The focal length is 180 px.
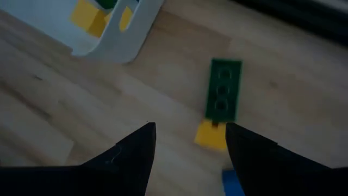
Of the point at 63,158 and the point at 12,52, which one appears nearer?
the point at 63,158

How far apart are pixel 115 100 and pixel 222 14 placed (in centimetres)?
16.9

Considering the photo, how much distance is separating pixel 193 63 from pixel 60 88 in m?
0.19

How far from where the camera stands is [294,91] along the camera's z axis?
0.616ft

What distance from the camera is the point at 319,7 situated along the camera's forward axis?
0.556 feet

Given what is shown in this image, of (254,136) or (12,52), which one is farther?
(12,52)

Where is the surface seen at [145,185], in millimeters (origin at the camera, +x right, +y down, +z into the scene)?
(-15, 42, 86)

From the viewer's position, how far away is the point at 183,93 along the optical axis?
0.21m

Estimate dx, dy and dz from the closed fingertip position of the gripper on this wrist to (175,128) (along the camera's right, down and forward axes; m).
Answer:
(-0.011, 0.017, 0.106)

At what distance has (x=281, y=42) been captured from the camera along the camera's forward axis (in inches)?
7.52

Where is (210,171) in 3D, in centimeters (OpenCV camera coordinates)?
(4.1, 8.5, 20.6)

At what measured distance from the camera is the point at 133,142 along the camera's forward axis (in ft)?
0.26

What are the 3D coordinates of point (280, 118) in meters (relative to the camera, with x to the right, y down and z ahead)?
(0.114, 0.021, 0.191)

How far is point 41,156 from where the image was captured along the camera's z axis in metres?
0.26

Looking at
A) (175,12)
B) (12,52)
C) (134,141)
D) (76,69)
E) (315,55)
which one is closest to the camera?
(134,141)

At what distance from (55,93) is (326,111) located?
0.34 meters

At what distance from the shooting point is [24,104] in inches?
10.43

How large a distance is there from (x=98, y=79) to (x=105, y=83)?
0.042ft

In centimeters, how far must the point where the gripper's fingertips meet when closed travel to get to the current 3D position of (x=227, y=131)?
2.1

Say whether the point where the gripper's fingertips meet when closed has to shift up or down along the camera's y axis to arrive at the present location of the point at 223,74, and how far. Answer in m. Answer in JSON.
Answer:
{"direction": "up", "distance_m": 0.044}

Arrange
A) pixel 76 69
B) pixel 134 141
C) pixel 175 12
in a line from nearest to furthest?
1. pixel 134 141
2. pixel 175 12
3. pixel 76 69

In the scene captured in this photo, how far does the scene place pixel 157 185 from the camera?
0.22 meters

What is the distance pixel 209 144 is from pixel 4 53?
339mm

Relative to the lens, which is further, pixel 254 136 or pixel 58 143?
pixel 58 143

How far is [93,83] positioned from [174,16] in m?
0.14

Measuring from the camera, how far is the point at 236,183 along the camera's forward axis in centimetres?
17.1

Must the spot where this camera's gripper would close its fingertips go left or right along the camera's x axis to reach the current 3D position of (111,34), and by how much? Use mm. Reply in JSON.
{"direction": "left", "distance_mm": 67}
